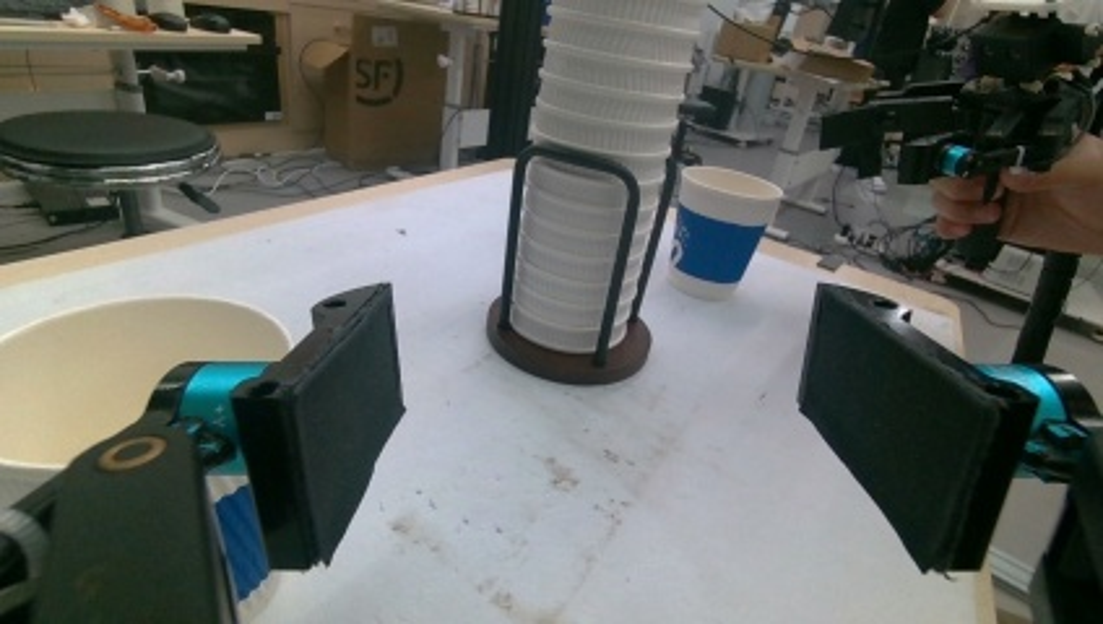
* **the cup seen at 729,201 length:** 10.8cm.
